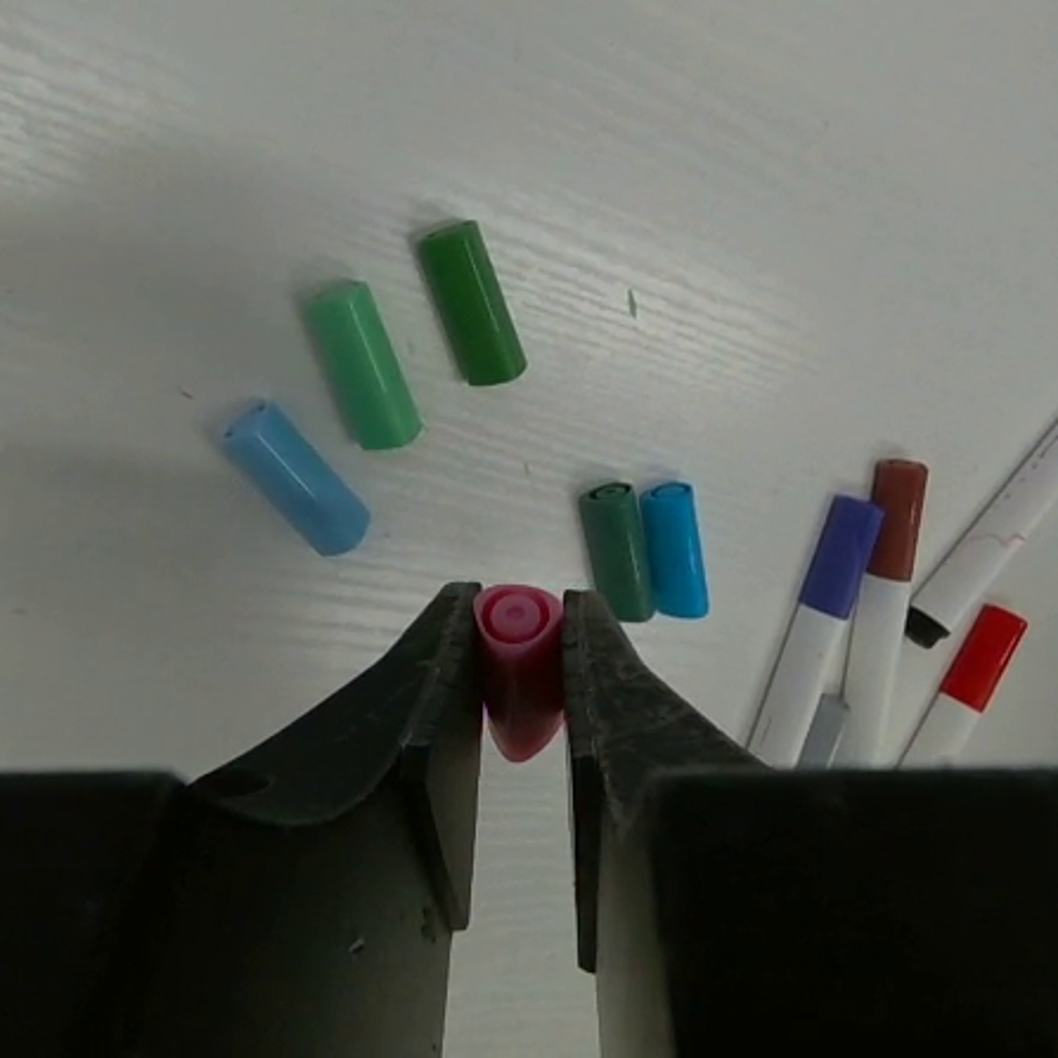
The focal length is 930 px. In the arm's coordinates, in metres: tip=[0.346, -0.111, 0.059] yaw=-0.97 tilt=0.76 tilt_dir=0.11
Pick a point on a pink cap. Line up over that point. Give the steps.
Pink cap: at (519, 618)
Where the gripper would land: (436, 532)
Error right in the image ~ -0.008 m (as if seen from straight overhead; perspective puts the point's pixel right of the landing spot)
Error up in the image ~ 0.006 m (as if seen from straight overhead; perspective puts the point's pixel below the landing spot)
Image right, in the arm's axes = (cos(yaw), sin(yaw)) = (cos(-0.97), sin(-0.97)) = (0.565, -0.825)
Image up, in the arm's axes = (-sin(yaw), cos(yaw)) = (0.825, 0.565)
Move = error right * image right + error up * image up = -0.008 * (0.565, -0.825) + 0.006 * (0.825, 0.565) = (0.000, 0.010) m
Goal = tip + move = (0.346, -0.111) + (0.000, 0.010) = (0.346, -0.101) m
Distance to move = sqrt(0.000**2 + 0.010**2) = 0.010 m
Lined up already (within 0.02 m)? 0.010 < 0.02, so yes
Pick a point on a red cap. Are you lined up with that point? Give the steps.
Red cap: at (988, 649)
Where the gripper would land: (436, 532)
Error right in the image ~ 0.164 m
Error up in the image ~ -0.054 m
Image right, in the arm's axes = (cos(yaw), sin(yaw)) = (cos(-0.97), sin(-0.97)) = (0.565, -0.825)
Image up, in the arm's axes = (-sin(yaw), cos(yaw)) = (0.825, 0.565)
Move = error right * image right + error up * image up = 0.164 * (0.565, -0.825) + (-0.054) * (0.825, 0.565) = (0.048, -0.166) m
Goal = tip + move = (0.346, -0.111) + (0.048, -0.166) = (0.394, -0.277) m
Distance to move = sqrt(0.048**2 + (-0.166)**2) = 0.173 m
Lined up (within 0.02 m)? 0.173 >= 0.02, so no
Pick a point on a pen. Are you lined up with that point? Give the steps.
Pen: at (957, 585)
Where the gripper would land: (436, 532)
Error right in the image ~ 0.146 m
Error up in the image ~ -0.031 m
Image right, in the arm's axes = (cos(yaw), sin(yaw)) = (cos(-0.97), sin(-0.97)) = (0.565, -0.825)
Image up, in the arm's axes = (-sin(yaw), cos(yaw)) = (0.825, 0.565)
Move = error right * image right + error up * image up = 0.146 * (0.565, -0.825) + (-0.031) * (0.825, 0.565) = (0.057, -0.138) m
Goal = tip + move = (0.346, -0.111) + (0.057, -0.138) = (0.403, -0.249) m
Distance to move = sqrt(0.057**2 + (-0.138)**2) = 0.149 m
Lined up (within 0.02 m)? 0.149 >= 0.02, so no
